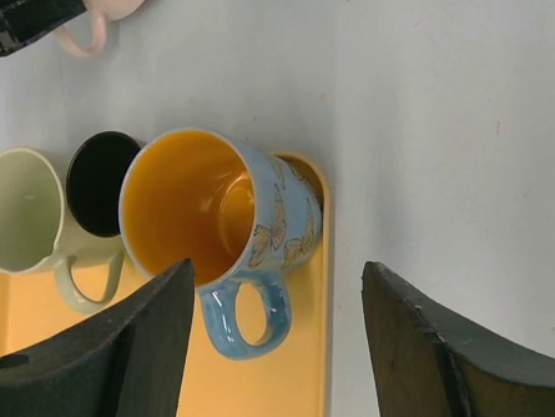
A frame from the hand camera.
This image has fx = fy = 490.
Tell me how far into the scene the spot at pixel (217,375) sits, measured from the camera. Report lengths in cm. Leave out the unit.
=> 36.4
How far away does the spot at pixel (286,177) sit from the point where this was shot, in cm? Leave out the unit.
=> 28.0
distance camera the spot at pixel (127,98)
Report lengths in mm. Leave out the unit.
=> 418
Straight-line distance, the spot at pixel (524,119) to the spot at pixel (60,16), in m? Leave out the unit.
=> 0.320
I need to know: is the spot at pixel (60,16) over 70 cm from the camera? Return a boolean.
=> False
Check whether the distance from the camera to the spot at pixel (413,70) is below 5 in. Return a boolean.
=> False
